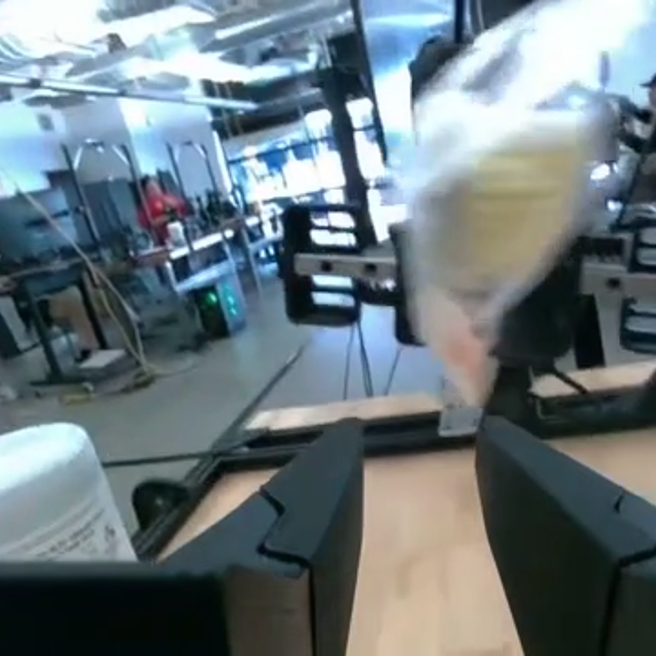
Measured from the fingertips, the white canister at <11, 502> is 278 millimeters away.
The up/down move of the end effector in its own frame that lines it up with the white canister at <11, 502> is 129 millimeters down.
